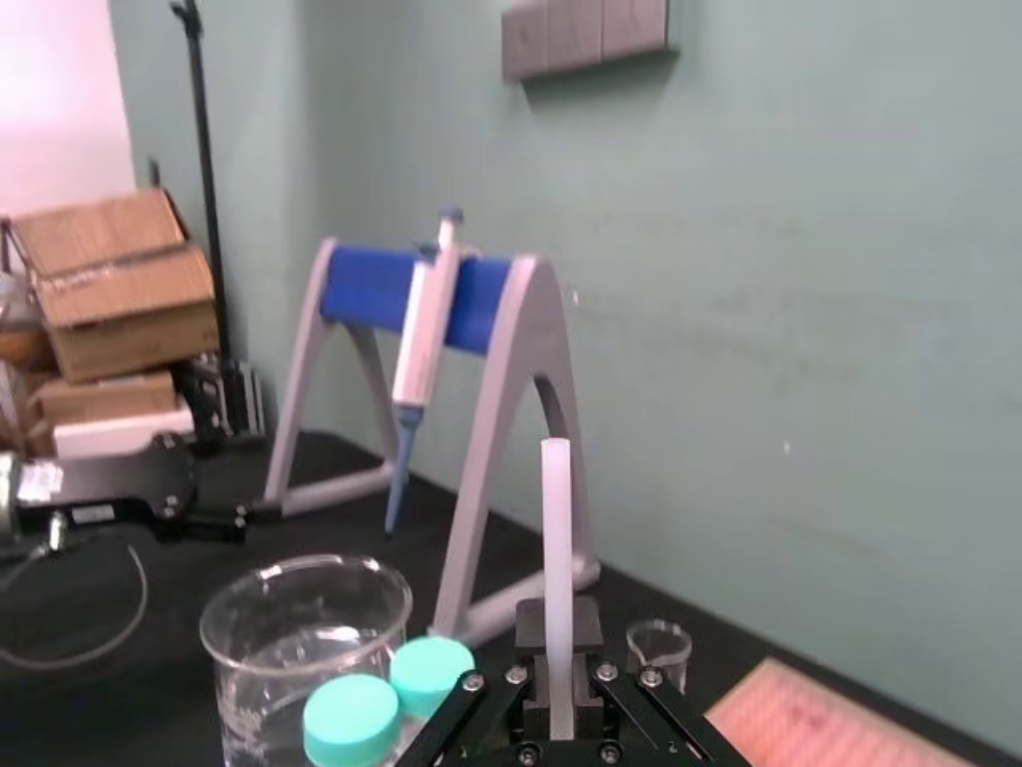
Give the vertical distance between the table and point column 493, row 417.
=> Its height is 16.6 cm.
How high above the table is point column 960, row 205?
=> It's 31.7 cm up.
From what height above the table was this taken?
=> It's 29.4 cm up.
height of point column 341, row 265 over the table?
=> It's 25.0 cm up.
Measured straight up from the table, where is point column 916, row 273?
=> It's 25.6 cm up.
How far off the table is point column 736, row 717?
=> Its height is 5.1 cm.
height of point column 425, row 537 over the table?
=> It's 0.0 cm up.
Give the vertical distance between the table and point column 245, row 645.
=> Its height is 9.2 cm.
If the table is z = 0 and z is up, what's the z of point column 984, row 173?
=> It's 34.3 cm up.
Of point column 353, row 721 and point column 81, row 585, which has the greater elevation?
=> It's point column 353, row 721.
